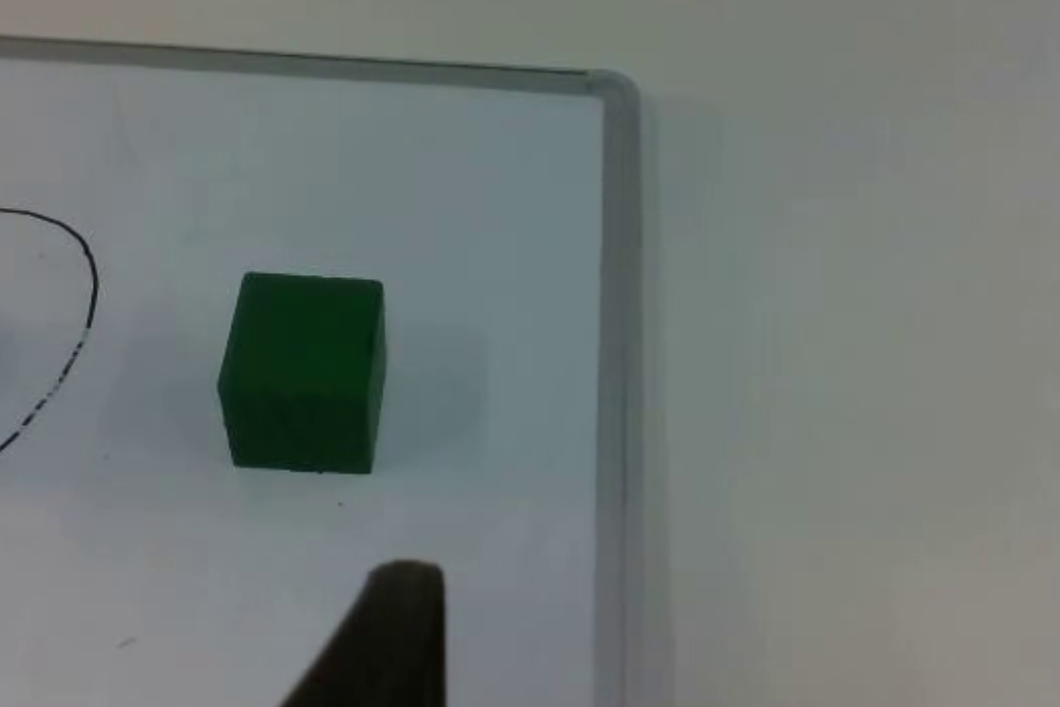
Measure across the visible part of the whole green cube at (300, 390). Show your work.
Actual size ≈ 6.8 cm
Edges: (295, 471), (309, 277)
Size in pixels = √((309 - 295)² + (471 - 277)²) = 195 px
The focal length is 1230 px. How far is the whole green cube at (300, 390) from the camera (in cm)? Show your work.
Depth = focal length × actual size / size in pixels = 1230 × 6.8 / 195 = 42.9 cm
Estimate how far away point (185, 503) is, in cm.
42.5
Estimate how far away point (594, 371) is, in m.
0.47
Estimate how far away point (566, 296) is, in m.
0.49
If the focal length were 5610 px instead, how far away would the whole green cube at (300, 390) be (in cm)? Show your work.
Depth = focal length × actual size / size in pixels = 5610 × 6.8 / 195 = 195.6 cm
